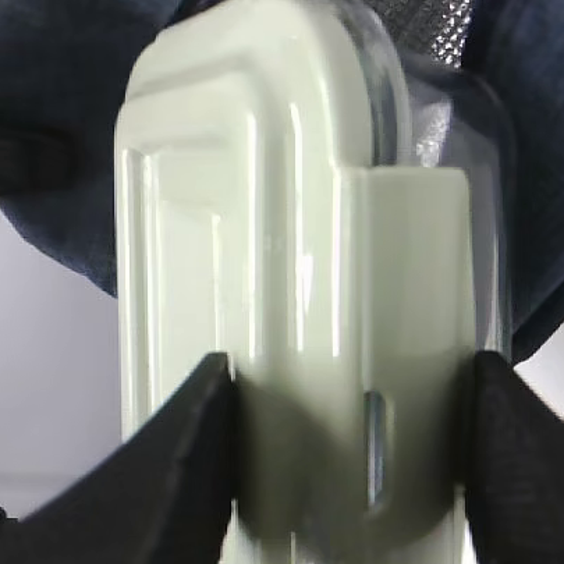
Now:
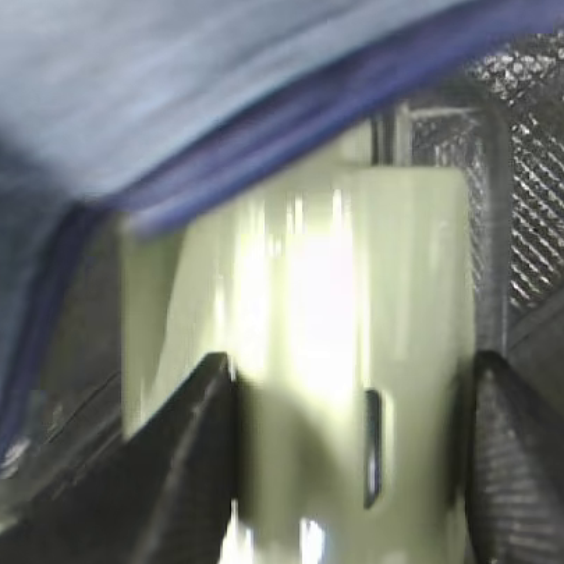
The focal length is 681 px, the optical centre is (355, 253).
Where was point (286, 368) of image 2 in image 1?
moved
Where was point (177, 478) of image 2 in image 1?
on the gripper
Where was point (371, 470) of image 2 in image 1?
moved
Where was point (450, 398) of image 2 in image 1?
on the gripper
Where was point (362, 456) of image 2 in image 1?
moved
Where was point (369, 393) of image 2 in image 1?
moved
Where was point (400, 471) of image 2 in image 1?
moved
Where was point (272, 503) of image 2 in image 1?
moved
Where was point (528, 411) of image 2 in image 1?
on the gripper
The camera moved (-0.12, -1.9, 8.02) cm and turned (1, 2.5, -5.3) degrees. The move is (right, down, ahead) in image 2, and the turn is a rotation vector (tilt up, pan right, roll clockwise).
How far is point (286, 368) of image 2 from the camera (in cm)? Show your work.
Same point in image 1: it moved, so can't triangulate
Depth ≈ 9.2 cm
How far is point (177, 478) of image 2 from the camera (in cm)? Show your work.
Same point in image 1: it moves with the camera, so can't triangulate
Depth ≈ 7.9 cm
